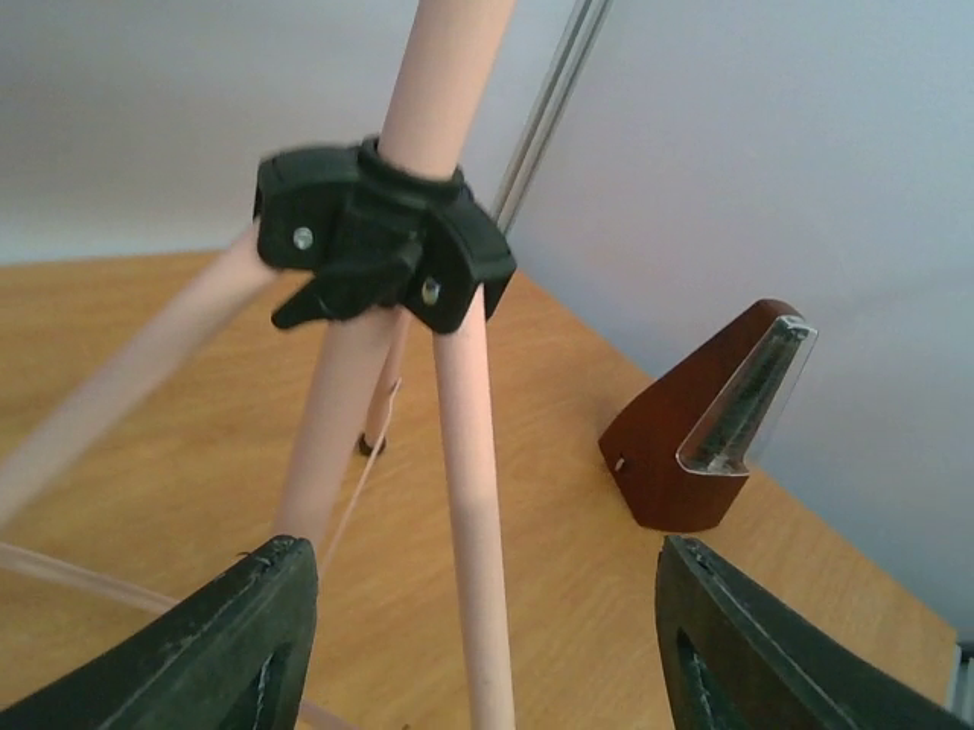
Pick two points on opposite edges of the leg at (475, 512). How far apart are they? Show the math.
Real size ≈ 1.3 cm
Edge pixels: (450, 515), (499, 511)
Apparent size = √((499 - 450)² + (515 - 511)²) = 49 px
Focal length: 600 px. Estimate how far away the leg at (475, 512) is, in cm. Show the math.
Distance from the camera = focal length · real size / apparent size = 600 · 1.3 / 49 = 15.9 cm
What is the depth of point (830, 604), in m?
0.51
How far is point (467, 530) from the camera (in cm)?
15.7
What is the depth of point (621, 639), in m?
0.40
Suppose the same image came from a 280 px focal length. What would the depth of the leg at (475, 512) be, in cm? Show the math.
Distance from the camera = focal length · real size / apparent size = 280 · 1.3 / 49 = 7.4 cm
